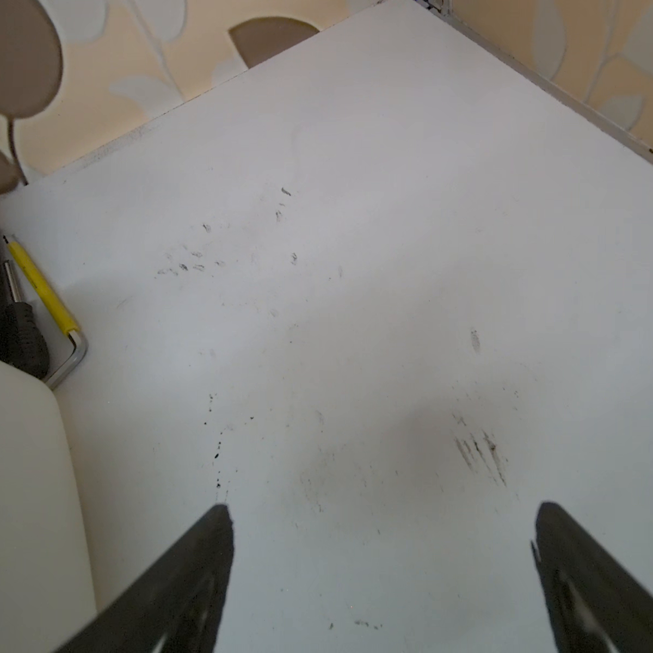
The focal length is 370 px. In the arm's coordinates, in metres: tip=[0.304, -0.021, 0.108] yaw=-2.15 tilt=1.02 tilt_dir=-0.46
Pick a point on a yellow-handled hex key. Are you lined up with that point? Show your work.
Yellow-handled hex key: pixel (64, 320)
Going straight down, the gripper lands at: (420, 541)
Error right in the picture: about -0.261 m
Error up in the picture: about 0.135 m
Picture right, in the arm's axes = (cos(yaw), sin(yaw)) = (cos(-2.15), sin(-2.15)) = (-0.547, -0.837)
Picture up, in the arm's axes = (-sin(yaw), cos(yaw)) = (0.837, -0.547)
Move = error right * picture right + error up * picture up = -0.261 * (-0.547, -0.837) + 0.135 * (0.837, -0.547) = (0.256, 0.145) m
New position = tip + move = (0.304, -0.021) + (0.256, 0.145) = (0.560, 0.124) m
Length of the move = sqrt(0.256^2 + 0.145^2) = 0.294 m
Lined up (within 0.02 m)? 0.294 >= 0.02, so no
